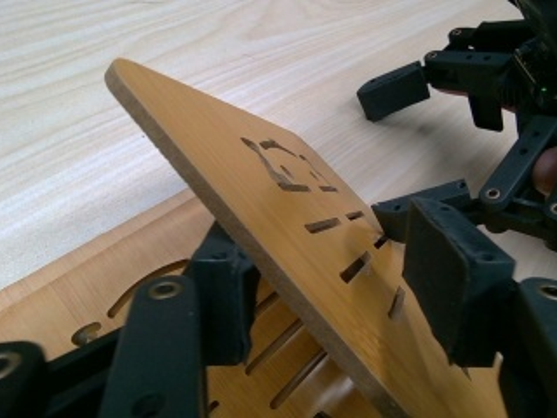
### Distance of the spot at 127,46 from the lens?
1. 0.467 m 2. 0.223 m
2

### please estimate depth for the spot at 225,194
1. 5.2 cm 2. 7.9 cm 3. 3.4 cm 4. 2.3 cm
2

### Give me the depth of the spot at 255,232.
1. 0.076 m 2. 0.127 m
1

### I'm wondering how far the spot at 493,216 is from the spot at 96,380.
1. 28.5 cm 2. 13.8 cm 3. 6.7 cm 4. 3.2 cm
2

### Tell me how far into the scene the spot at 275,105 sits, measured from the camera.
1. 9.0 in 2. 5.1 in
1

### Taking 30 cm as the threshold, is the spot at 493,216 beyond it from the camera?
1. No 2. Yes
1

